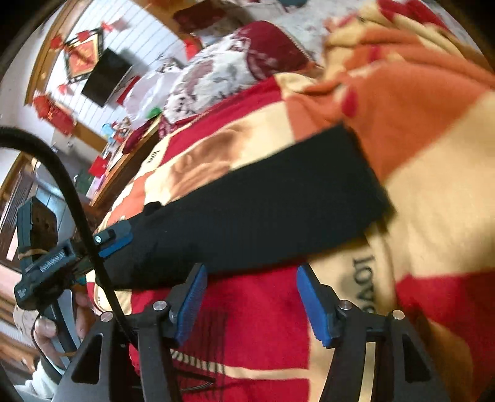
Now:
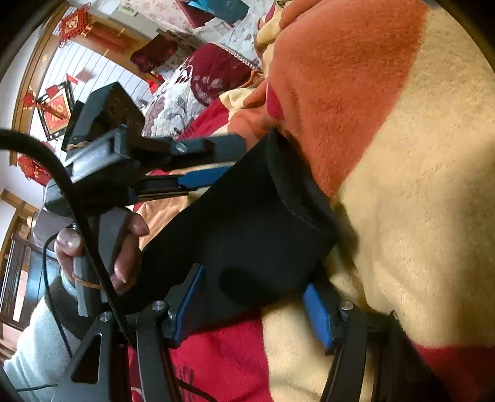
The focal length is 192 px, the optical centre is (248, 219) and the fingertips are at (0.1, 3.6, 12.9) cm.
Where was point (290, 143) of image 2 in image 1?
[352, 137]
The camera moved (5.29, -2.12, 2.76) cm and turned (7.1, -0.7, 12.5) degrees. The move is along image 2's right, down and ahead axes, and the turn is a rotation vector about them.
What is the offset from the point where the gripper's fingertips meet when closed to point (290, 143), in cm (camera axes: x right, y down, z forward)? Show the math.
Same point in image 1: (352, 137)
Lens distortion: too large to triangulate
Estimated depth ~ 12.4 cm
Right of the camera ~ 2.9 cm
Down from the camera ~ -5.3 cm
Offset = (right, down, depth) - fingertips = (2.9, -5.3, 12.4) - (0.1, 3.6, 12.9) = (2.8, -8.9, -0.5) cm
Between the fingers? no
